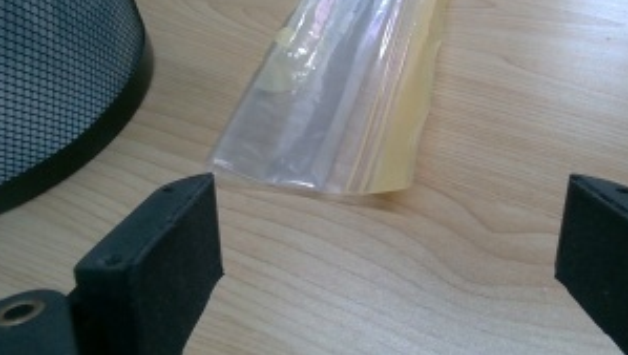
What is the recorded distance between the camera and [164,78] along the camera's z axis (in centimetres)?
27.4

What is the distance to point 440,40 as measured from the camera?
25.8 cm

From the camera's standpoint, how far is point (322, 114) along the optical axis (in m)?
0.235

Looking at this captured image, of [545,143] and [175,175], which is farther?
[175,175]

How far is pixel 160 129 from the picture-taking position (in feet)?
0.809

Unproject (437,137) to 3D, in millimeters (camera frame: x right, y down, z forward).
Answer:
(59, -19, 214)

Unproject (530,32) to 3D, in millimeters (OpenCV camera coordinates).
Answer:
(125, -83, 253)

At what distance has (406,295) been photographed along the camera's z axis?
169 mm

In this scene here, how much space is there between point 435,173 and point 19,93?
0.605 ft

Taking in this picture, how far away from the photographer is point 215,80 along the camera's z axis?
10.48 inches

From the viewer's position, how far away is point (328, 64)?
25.9cm

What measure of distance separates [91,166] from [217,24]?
12.5 centimetres

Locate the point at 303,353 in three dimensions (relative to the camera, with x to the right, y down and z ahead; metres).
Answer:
(-0.003, 0.062, 0.162)

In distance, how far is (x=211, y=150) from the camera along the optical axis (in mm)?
231

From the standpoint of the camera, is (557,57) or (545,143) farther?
(557,57)

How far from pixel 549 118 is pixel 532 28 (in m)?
0.074

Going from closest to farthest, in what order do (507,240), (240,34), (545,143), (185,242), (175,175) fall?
(185,242), (507,240), (545,143), (175,175), (240,34)

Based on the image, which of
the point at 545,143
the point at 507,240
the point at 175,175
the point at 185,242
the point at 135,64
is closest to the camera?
the point at 185,242

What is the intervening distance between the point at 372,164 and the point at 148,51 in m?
0.161

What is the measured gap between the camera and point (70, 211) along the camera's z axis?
0.724 feet

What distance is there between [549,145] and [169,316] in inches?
7.28

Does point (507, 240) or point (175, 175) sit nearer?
point (507, 240)

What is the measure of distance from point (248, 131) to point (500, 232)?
130 mm
